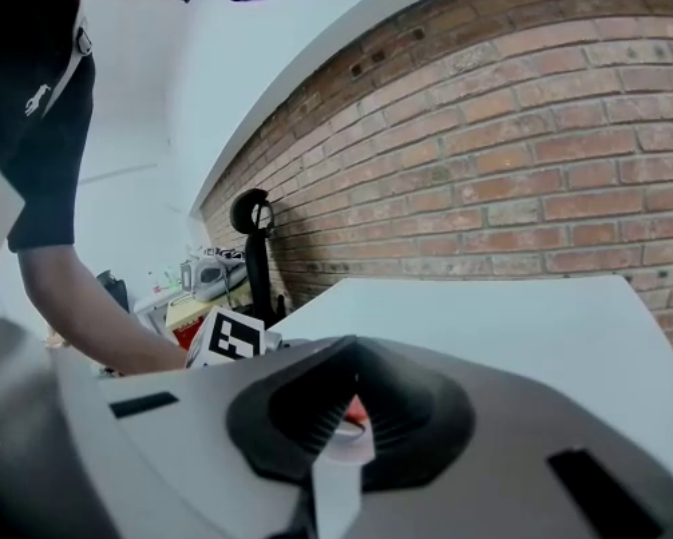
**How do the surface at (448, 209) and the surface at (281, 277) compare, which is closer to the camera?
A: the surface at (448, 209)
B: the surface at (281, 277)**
A

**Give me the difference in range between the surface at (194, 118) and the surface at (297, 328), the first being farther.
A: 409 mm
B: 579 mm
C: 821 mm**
A

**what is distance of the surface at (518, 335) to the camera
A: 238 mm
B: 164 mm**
A

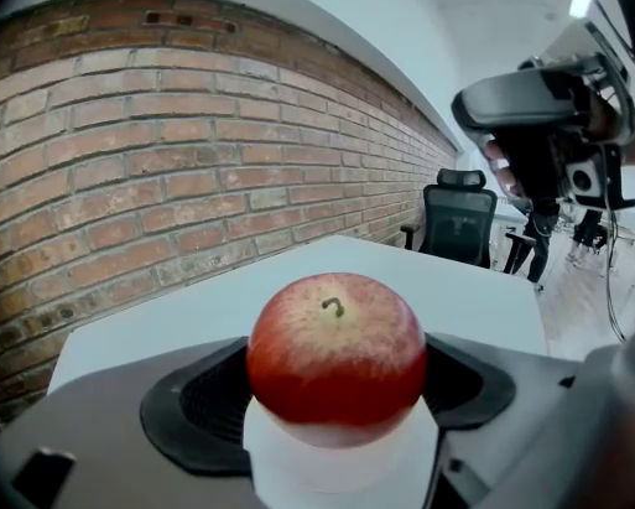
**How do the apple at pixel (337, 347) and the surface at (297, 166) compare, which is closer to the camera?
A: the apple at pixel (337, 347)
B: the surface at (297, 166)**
A

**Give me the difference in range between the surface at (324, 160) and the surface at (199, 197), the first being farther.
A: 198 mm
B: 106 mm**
A

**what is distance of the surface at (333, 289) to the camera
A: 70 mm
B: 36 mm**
A

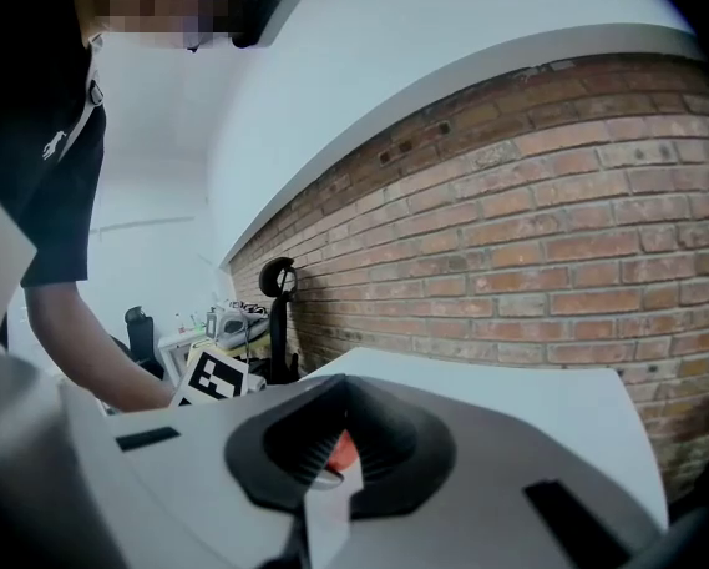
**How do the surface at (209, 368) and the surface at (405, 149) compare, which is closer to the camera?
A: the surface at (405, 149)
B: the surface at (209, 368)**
B

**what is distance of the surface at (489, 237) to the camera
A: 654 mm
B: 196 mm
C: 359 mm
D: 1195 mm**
C

